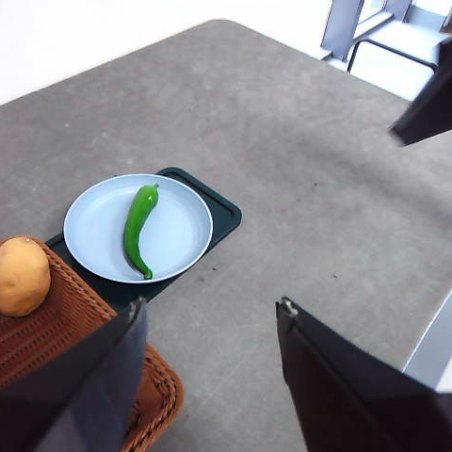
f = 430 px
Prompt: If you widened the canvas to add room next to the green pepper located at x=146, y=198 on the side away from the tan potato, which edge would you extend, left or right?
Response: right

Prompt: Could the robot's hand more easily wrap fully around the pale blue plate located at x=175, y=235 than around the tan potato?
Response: no

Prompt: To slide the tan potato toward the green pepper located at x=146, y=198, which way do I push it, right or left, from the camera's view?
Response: right

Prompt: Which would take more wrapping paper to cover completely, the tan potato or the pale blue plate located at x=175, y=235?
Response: the pale blue plate

